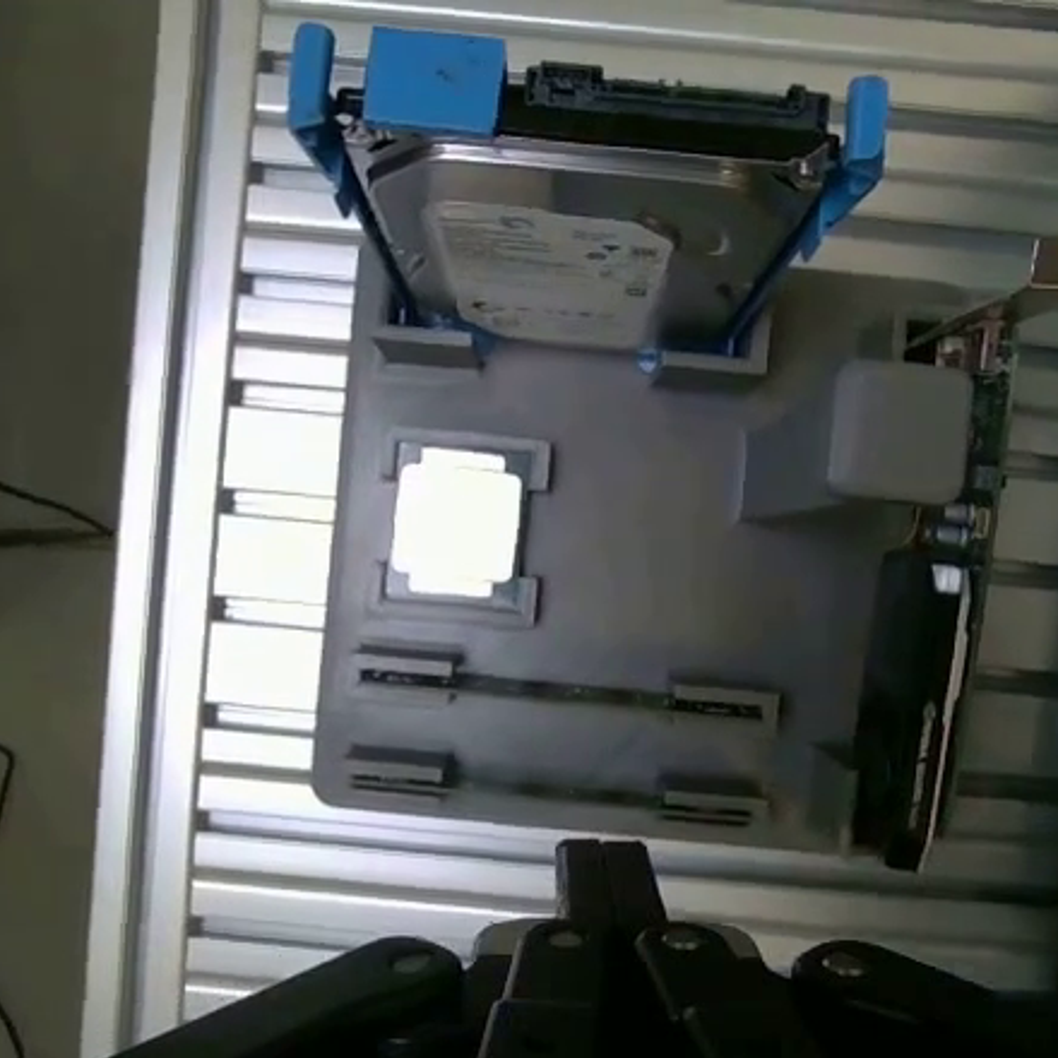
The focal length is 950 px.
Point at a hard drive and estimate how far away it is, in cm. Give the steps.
Position in the image: (571, 205)
Edges: (326, 172), (836, 224)
Size in pixels = √((836 − 326)² + (224 − 172)²) = 513 px
Actual size ≈ 11.3 cm
Distance from the camera = focal length × actual size / size in pixels = 950 × 11.3 / 513 = 20.9 cm
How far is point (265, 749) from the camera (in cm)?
35.2
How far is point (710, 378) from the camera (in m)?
0.31
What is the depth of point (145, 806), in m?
0.36
